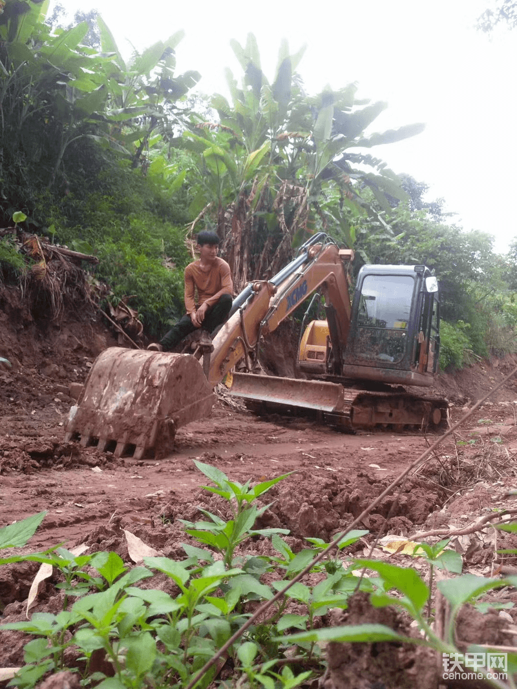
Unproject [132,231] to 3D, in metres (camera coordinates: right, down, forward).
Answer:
(-2.59, -2.32, 11.41)

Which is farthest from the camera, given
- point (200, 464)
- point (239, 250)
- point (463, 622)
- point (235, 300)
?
point (239, 250)

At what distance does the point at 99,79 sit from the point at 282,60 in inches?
154

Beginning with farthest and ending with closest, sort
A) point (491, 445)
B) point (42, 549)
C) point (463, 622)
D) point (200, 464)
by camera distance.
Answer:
point (491, 445), point (42, 549), point (200, 464), point (463, 622)

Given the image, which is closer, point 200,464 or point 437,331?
point 200,464

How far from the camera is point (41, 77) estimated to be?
993 cm

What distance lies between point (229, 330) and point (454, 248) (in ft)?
51.0

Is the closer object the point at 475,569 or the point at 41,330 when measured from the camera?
the point at 475,569

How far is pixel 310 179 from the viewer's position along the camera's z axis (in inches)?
491

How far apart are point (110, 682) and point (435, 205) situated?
31901mm

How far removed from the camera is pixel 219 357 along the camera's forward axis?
6254mm

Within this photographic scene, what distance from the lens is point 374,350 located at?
29.9ft

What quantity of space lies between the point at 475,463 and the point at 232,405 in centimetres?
594

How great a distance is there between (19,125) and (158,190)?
12.4 ft

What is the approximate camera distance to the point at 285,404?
28.5ft

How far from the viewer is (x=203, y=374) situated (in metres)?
5.68

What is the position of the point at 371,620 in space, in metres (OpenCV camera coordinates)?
(0.22, 0.53, 1.06)

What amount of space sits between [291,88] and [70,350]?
762cm

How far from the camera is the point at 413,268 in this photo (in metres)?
9.09

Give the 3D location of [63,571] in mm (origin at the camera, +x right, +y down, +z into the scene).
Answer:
(-528, 613, 1503)

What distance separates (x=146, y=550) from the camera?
2.03m

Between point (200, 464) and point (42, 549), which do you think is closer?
point (200, 464)

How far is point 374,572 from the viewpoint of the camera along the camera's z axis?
2109 mm
